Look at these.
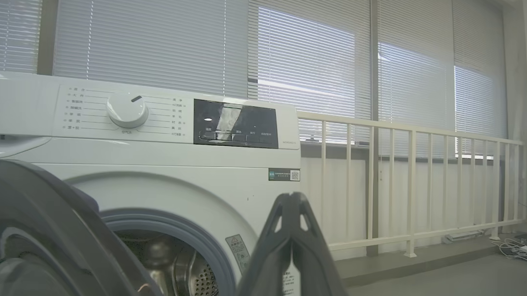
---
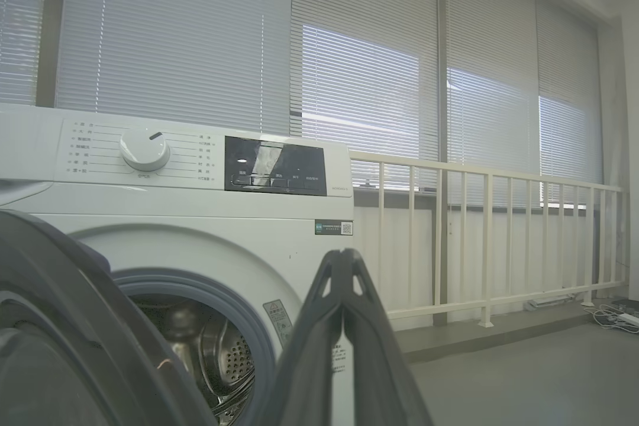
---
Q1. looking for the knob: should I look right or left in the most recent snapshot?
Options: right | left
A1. left

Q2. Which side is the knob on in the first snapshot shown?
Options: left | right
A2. left

